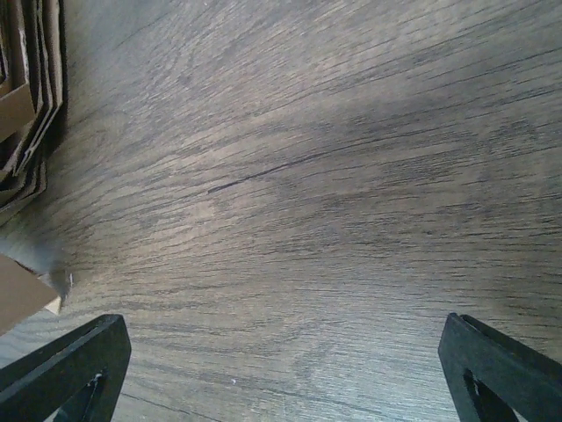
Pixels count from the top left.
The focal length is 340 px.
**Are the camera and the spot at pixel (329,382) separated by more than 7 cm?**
Yep

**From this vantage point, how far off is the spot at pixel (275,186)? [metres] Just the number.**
0.17

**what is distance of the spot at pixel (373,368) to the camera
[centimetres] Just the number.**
13

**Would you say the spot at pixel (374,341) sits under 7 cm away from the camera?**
Nope

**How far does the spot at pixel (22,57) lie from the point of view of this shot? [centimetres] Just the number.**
33

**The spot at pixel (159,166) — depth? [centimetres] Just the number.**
23

